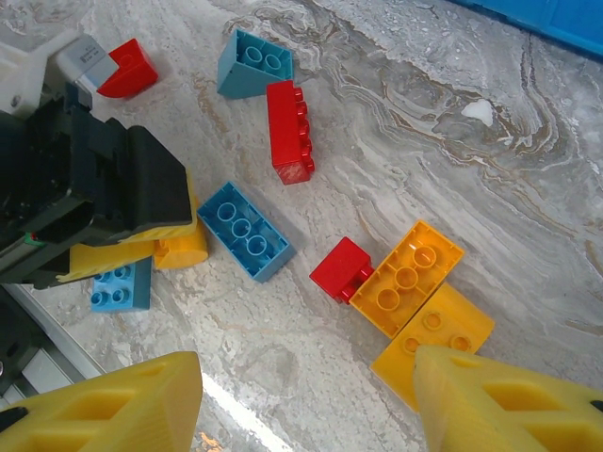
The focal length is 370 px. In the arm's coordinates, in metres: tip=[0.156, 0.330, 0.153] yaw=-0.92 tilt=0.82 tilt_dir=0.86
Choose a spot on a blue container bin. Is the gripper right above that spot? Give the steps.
Blue container bin: pixel (570, 21)
Spot straight below the gripper: (357, 363)
Error right in the picture: about 0.144 m
Error up in the picture: about 0.191 m
Picture right, in the arm's axes = (cos(yaw), sin(yaw)) = (cos(-0.92), sin(-0.92)) = (0.606, -0.796)
Picture up, in the arm's axes = (-sin(yaw), cos(yaw)) = (0.796, 0.606)
Move = error right * picture right + error up * picture up = 0.144 * (0.606, -0.796) + 0.191 * (0.796, 0.606) = (0.239, 0.001) m
Target = tip + move = (0.156, 0.330) + (0.239, 0.001) = (0.395, 0.331) m
Length of the move = sqrt(0.239^2 + 0.001^2) = 0.239 m
Lined up (within 0.02 m)? 0.239 >= 0.02, so no
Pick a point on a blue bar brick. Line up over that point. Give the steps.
Blue bar brick: pixel (258, 247)
Spot straight below the gripper: (357, 363)
Error right in the picture: about -0.058 m
Error up in the picture: about 0.072 m
Picture right, in the arm's axes = (cos(yaw), sin(yaw)) = (cos(-0.92), sin(-0.92)) = (0.606, -0.796)
Picture up, in the arm's axes = (-sin(yaw), cos(yaw)) = (0.796, 0.606)
Move = error right * picture right + error up * picture up = -0.058 * (0.606, -0.796) + 0.072 * (0.796, 0.606) = (0.022, 0.090) m
Target = tip + move = (0.156, 0.330) + (0.022, 0.090) = (0.178, 0.420) m
Length of the move = sqrt(0.022^2 + 0.090^2) = 0.093 m
Lined up before moving (within 0.02 m)? 0.093 >= 0.02, so no
